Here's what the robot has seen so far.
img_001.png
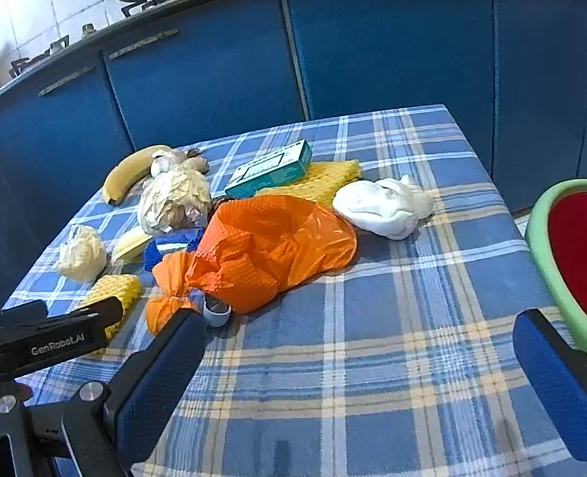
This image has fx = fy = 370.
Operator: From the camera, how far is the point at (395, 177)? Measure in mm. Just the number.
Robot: 345
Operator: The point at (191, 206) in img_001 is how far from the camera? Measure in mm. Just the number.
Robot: 291
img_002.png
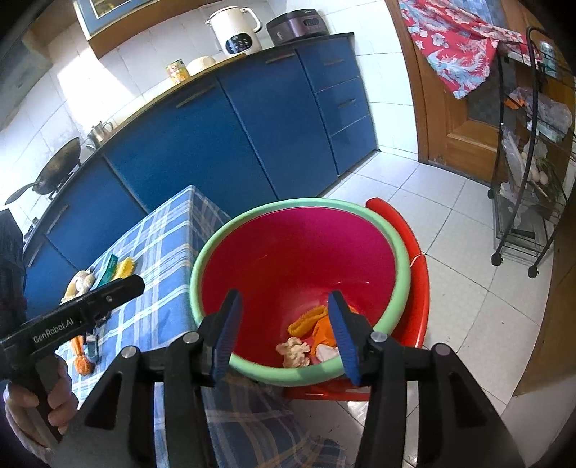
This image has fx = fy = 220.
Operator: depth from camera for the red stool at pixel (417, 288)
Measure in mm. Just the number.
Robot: 204
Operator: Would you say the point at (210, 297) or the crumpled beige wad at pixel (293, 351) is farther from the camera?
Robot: crumpled beige wad at pixel (293, 351)
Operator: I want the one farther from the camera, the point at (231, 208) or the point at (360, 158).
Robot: point at (360, 158)
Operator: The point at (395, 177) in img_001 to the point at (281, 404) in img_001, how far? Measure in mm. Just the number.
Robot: 243
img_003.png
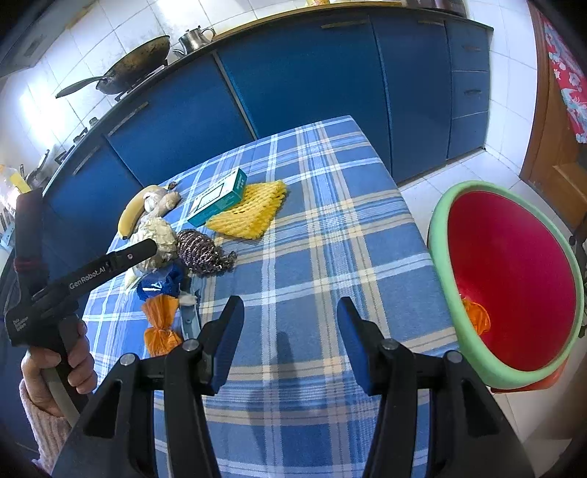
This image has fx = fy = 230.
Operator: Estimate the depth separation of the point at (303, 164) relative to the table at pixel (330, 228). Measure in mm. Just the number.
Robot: 78
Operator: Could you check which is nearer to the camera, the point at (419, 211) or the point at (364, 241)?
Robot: point at (364, 241)
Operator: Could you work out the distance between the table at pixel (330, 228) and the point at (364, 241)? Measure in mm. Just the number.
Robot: 37
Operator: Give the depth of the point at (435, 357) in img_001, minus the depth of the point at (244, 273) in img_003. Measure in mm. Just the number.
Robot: -32
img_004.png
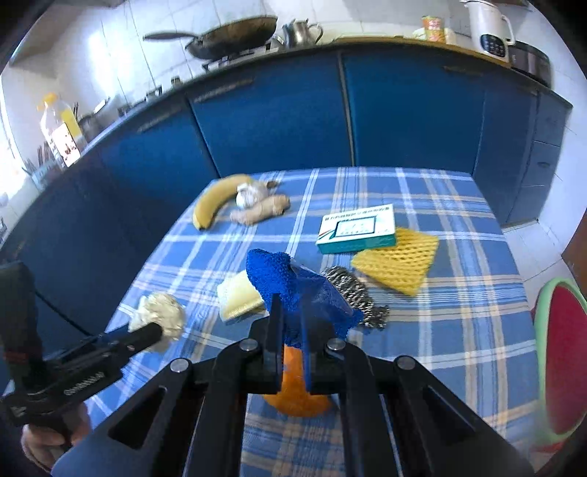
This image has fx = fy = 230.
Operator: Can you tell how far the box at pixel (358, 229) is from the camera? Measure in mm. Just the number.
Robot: 239
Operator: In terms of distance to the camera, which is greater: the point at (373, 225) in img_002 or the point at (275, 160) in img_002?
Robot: point at (275, 160) in img_002
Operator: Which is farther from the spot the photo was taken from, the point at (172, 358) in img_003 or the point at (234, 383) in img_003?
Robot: point at (234, 383) in img_003
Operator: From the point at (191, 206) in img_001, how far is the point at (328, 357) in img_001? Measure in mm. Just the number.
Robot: 163
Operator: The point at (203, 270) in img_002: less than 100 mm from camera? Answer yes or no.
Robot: no
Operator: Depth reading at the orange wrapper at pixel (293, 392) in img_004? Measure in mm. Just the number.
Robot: 135
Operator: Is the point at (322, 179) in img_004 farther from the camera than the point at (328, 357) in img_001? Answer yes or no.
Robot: yes
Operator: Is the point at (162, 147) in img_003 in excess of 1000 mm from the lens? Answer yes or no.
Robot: no
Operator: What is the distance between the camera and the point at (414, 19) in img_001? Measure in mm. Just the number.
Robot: 623
